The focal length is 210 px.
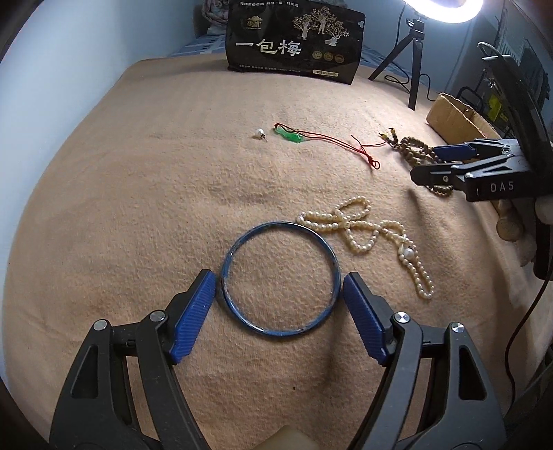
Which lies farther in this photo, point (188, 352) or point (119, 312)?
point (119, 312)

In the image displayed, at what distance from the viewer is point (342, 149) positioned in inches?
7.53

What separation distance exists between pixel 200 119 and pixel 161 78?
0.21 meters

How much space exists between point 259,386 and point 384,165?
0.20 meters

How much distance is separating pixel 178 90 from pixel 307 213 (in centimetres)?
26.9

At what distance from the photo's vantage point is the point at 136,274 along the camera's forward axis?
109 mm

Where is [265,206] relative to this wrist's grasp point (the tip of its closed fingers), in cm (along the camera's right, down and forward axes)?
(-0.8, -4.3, 1.5)

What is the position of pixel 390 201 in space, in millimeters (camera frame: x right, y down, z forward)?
(94, -14, 159)

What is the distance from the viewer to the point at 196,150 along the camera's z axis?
17.2cm

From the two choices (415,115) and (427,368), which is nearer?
(427,368)

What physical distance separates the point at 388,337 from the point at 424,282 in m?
0.09

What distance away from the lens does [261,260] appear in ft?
0.41

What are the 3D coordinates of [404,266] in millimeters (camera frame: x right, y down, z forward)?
(89, 34, 128)

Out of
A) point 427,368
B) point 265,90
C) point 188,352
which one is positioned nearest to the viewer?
point 188,352

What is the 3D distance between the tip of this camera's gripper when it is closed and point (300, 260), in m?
0.02

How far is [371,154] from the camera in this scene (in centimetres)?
19.2

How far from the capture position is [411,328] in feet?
0.20

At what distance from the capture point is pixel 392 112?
0.886 feet

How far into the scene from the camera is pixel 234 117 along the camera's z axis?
0.677 ft

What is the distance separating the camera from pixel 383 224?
0.14 metres

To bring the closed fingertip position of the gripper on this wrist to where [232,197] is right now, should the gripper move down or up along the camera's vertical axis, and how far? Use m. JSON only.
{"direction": "up", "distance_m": 0.050}

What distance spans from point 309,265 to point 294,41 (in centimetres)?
35.9

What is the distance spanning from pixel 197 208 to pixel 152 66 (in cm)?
43.0

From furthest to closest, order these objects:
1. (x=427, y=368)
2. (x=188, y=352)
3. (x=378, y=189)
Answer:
(x=378, y=189) > (x=427, y=368) > (x=188, y=352)

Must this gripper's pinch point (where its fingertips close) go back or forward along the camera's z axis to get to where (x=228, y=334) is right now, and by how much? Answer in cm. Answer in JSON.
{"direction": "back", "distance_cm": 3.2}

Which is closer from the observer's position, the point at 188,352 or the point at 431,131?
the point at 188,352

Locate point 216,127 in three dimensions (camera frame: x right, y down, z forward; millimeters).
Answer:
(-61, -91, 193)
